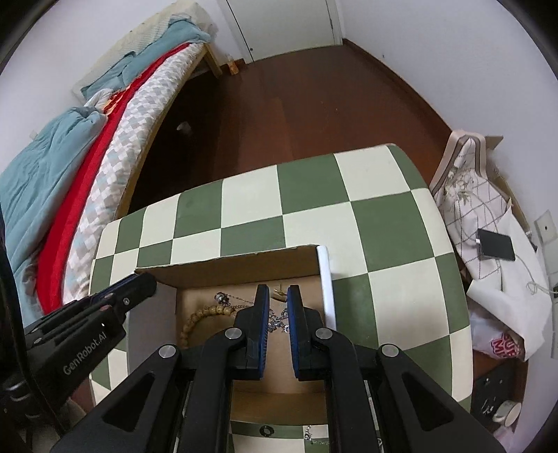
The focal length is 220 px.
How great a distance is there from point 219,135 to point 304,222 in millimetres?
1074

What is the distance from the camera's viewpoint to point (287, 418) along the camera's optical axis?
15.1 centimetres

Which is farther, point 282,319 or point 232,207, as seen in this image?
point 232,207

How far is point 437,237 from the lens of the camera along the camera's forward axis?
182mm

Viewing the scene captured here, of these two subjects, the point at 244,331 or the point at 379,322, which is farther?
the point at 379,322

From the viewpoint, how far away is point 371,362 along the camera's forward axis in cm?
6.1

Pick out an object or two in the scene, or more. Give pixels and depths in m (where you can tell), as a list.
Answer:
- small dark pendant [220, 298]: 0.211 m
- wooden bead bracelet [203, 314]
- plastic bag [503, 345]
- open cardboard box [244, 268]: 0.179 m
- black ring [266, 430]
- silver chain necklace [279, 321]

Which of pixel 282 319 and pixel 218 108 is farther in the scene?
pixel 218 108

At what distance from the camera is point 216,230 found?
256 mm

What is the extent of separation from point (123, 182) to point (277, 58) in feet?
5.898

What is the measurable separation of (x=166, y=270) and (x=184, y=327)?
0.241 feet

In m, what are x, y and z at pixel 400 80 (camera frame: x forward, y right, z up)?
(0.859, 0.724, 0.923)

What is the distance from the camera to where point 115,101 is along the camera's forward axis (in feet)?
2.943

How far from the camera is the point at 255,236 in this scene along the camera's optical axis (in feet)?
0.785

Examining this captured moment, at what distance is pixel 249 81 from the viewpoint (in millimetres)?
1320

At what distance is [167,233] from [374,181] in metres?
0.280

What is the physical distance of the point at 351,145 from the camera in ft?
2.702

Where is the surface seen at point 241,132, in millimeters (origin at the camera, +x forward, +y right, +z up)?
(1038, -194, 553)
